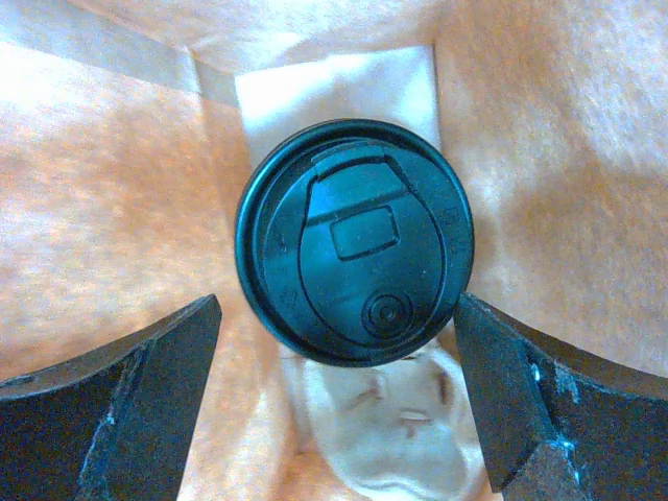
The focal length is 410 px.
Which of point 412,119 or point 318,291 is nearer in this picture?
point 318,291

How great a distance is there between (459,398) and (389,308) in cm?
12.6

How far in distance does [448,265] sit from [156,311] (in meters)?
0.116

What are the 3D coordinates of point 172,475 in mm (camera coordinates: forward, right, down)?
(107, -44, 59)

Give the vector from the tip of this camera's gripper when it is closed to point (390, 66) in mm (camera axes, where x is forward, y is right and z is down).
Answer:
(90, 31, -128)

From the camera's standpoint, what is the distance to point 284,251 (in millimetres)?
132

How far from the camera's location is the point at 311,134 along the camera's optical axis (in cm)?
13.3

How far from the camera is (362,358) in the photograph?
141 mm

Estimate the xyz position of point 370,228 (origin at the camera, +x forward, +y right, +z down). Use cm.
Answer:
(13.3, 1.0, -0.8)

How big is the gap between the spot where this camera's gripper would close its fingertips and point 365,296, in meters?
0.017

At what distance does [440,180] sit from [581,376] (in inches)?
3.05

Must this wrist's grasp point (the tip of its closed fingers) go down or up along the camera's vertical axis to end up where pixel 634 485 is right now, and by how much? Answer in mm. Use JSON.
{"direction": "down", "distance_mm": 17}

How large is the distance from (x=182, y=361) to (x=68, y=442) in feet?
0.153

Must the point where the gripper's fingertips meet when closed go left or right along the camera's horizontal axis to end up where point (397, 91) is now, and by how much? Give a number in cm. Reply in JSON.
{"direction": "right", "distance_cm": 3.5}

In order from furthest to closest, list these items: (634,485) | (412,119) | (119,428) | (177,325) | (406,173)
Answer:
(412,119)
(406,173)
(177,325)
(119,428)
(634,485)

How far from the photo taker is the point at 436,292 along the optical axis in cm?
14.1

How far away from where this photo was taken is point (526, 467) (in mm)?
91

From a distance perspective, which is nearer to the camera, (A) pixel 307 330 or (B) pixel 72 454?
(B) pixel 72 454

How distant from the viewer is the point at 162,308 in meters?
0.168

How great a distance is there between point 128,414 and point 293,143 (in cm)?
8.8

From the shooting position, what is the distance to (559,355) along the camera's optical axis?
8.7 cm

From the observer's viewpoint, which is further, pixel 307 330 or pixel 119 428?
pixel 307 330

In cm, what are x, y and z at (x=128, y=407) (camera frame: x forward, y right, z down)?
(8.5, -4.4, 3.3)

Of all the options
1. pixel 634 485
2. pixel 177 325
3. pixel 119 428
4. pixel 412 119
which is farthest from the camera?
pixel 412 119

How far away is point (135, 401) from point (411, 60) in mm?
221

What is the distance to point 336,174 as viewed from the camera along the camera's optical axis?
129mm

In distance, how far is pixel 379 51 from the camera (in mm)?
240
